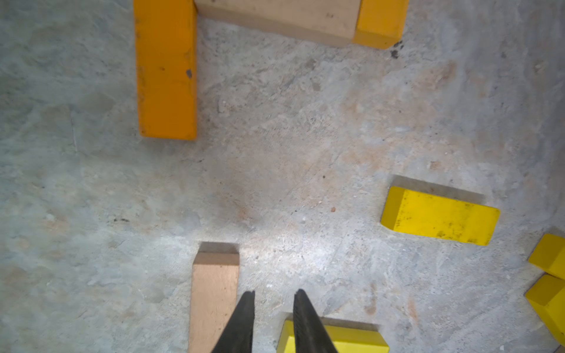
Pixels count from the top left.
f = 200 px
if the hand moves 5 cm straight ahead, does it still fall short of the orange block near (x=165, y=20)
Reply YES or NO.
YES

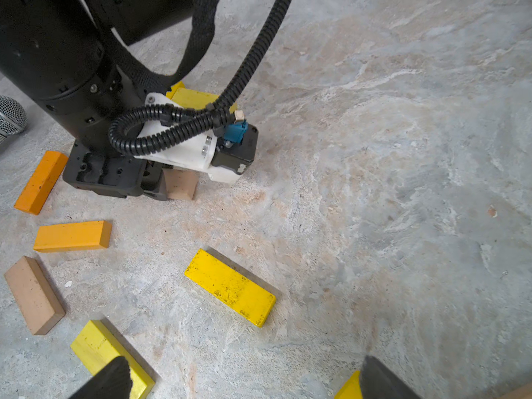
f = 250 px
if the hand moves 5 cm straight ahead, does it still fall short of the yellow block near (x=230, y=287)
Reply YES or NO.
YES

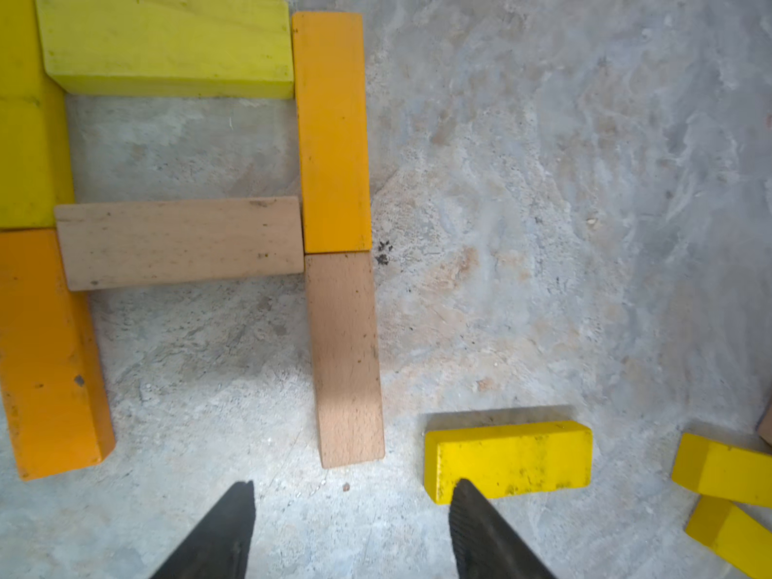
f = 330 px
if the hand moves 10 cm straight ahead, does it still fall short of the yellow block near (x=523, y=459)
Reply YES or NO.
NO

